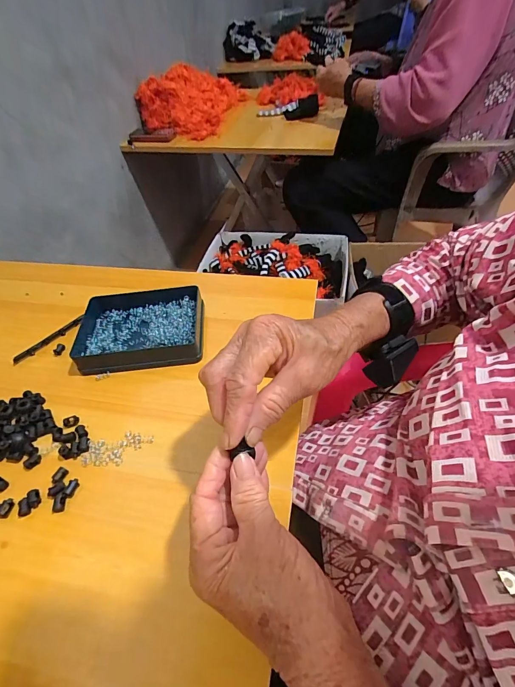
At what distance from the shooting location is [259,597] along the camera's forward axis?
18.0cm

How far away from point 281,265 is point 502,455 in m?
0.754

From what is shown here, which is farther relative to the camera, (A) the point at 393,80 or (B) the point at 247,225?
(B) the point at 247,225

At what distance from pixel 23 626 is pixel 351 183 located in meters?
1.054

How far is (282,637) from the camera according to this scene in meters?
0.171

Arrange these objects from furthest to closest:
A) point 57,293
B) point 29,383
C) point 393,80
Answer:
point 393,80 > point 57,293 > point 29,383

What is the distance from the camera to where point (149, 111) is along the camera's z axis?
101.3 centimetres

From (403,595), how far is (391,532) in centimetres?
4.1

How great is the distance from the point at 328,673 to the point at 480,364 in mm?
204

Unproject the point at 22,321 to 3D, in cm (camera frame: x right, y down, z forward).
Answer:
(-33.2, -3.2, 48.3)

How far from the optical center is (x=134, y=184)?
1.059 m

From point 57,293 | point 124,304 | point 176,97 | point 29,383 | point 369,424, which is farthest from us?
point 176,97

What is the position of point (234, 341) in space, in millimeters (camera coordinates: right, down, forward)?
(-17, -2, 250)

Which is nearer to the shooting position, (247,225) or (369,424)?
(369,424)

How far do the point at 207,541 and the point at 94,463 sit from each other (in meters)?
0.178

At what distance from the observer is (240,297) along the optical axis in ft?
1.578

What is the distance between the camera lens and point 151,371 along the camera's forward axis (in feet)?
1.316

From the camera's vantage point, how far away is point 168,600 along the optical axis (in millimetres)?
256

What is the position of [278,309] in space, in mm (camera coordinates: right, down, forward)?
(28, -46, 465)

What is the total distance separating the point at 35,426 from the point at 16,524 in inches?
3.66

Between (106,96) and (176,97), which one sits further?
(176,97)

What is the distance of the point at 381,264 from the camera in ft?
3.397

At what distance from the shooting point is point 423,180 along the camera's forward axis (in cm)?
88.1
